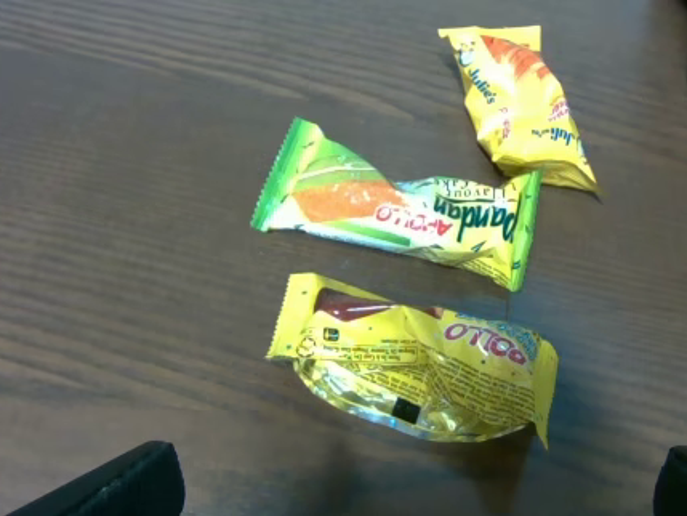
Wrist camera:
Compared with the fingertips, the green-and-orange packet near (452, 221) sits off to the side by 1.6 cm right.
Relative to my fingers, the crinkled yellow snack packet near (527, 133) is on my right.
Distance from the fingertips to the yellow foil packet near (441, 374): 9.0 cm.
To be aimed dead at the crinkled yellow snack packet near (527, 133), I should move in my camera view up.
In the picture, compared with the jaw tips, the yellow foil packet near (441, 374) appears higher.
